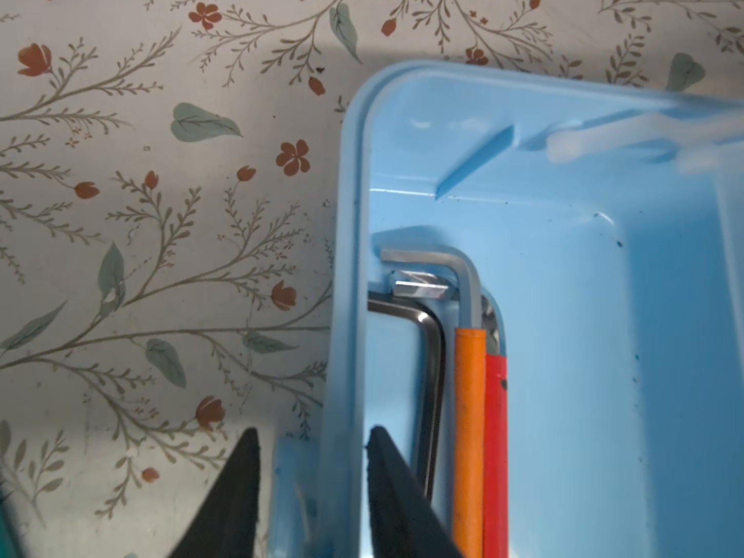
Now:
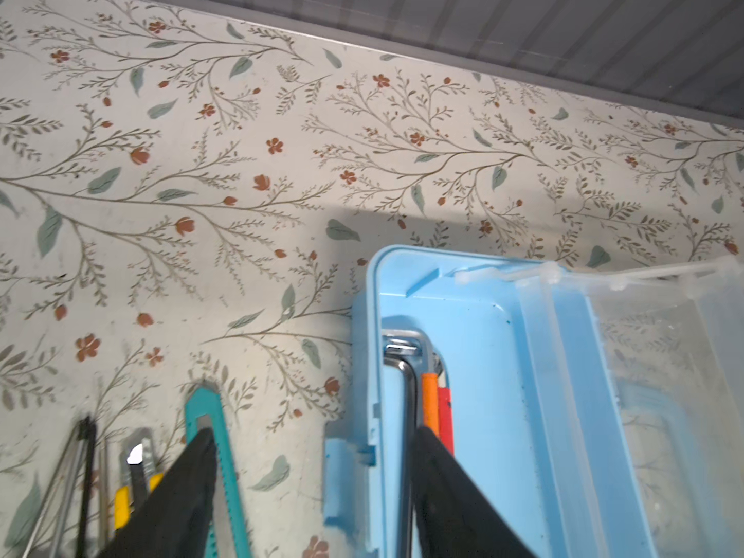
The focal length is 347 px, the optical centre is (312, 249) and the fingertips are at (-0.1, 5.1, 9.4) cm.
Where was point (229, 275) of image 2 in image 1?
out of view
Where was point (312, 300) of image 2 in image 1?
[158, 265]
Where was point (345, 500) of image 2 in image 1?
out of view
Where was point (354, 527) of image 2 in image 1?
out of view
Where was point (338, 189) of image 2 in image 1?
[188, 43]
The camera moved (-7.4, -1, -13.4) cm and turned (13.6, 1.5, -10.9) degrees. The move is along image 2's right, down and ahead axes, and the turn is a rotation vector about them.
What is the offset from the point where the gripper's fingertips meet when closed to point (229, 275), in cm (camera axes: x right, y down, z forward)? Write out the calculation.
Match in image 1: out of view, so can't triangulate
Depth ≈ 27.4 cm
Right of the camera ≈ -6.6 cm
Down from the camera ≈ 1.9 cm
From the fingertips = (right, down, depth) - fingertips = (-6.6, 1.9, 27.4) - (-0.1, 5.1, 9.4) = (-6.5, -3.2, 18.0) cm
Would the fingertips close on that exact spot? no
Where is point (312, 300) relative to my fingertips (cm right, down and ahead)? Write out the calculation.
Match in image 1: (158, 265)
Lens distortion: small
With the camera's turn undone = (158, 265) rotated by (-13.6, -1.5, 10.9) degrees = (134, 318)
Parallax in x = 134 - 312 = -178 px
Pixels from centre = 134 - 312 = -178 px
Depth = (focal length × move right - pixels from centre × move ahead) / parallax = (347 × (-7.4) - (-178) × (-13.4)) / (-178) = (-2567.8 - 2385.2) / (-178) = -4953 / (-178) = 27.8 cm
Right of the camera ≈ 0.0 cm
Down from the camera ≈ 3.8 cm
From the fingertips = (right, down, depth) - fingertips = (0.0, 3.8, 27.8) - (-0.1, 5.1, 9.4) = (0.1, -1.3, 18.4) cm
Would the fingertips close on that exact spot? no
